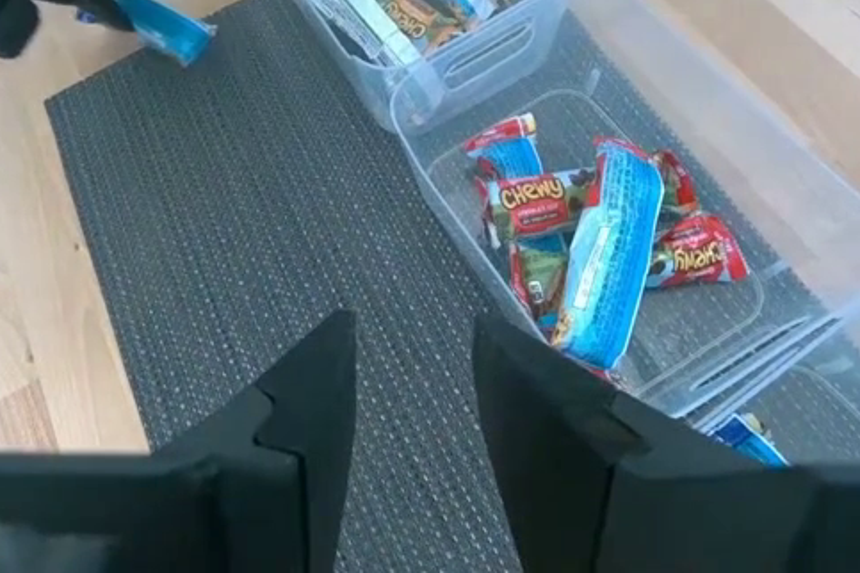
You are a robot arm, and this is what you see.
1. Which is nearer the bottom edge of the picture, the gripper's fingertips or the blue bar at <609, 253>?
the gripper's fingertips
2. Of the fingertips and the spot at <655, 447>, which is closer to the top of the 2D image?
the fingertips
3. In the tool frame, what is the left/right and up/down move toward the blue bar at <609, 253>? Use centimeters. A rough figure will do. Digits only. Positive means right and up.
[+10, -3]
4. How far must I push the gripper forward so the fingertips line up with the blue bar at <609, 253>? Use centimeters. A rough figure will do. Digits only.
14
